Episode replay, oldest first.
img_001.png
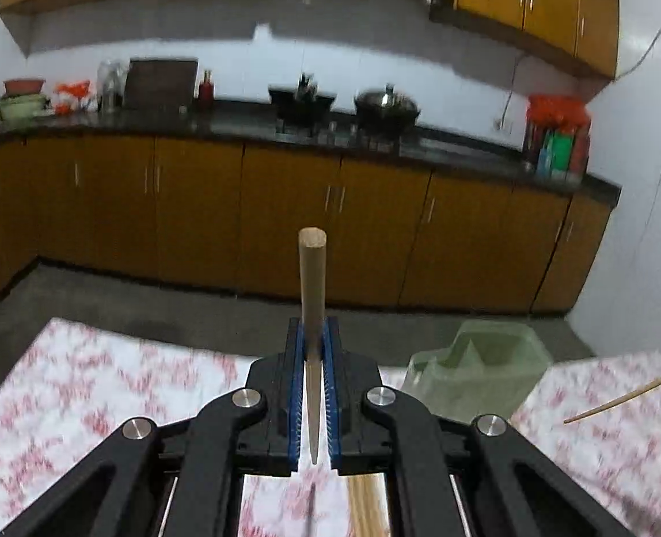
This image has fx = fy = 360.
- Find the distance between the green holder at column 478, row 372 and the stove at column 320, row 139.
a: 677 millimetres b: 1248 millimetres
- b
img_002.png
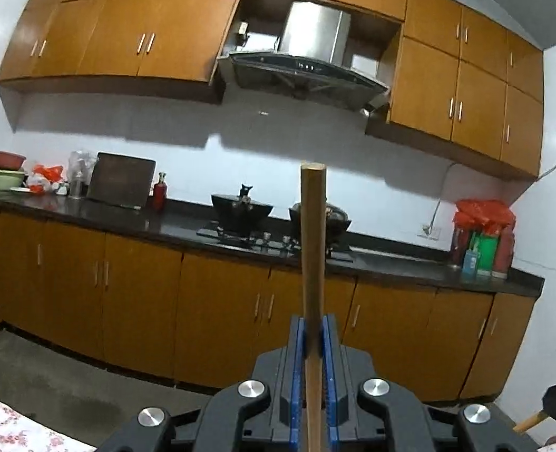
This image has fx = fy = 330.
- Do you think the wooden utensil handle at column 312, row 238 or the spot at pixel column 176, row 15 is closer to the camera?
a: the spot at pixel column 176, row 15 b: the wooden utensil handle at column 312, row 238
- b
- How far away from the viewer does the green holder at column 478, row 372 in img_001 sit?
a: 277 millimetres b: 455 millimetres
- a
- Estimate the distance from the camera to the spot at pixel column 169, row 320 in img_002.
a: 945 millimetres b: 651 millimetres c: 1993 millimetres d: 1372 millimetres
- d
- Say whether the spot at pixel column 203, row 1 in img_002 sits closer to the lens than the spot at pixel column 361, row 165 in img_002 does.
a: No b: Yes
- b
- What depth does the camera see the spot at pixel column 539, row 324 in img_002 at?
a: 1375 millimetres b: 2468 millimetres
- a
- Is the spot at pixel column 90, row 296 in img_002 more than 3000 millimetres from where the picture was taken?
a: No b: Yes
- a
